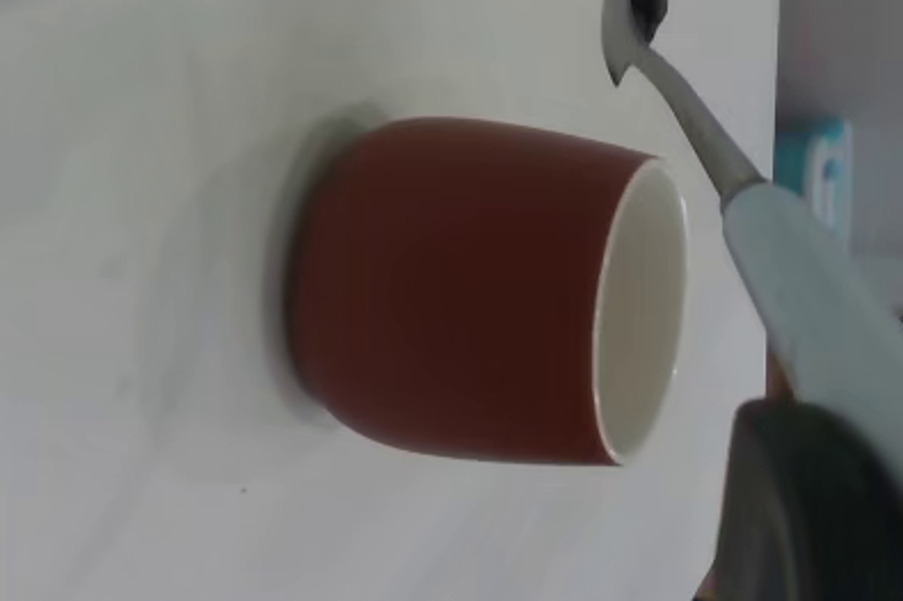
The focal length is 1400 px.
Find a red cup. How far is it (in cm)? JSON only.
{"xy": [485, 289], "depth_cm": 33.8}
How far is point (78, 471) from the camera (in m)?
0.310
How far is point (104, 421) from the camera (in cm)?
31.6
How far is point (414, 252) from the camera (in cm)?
34.9
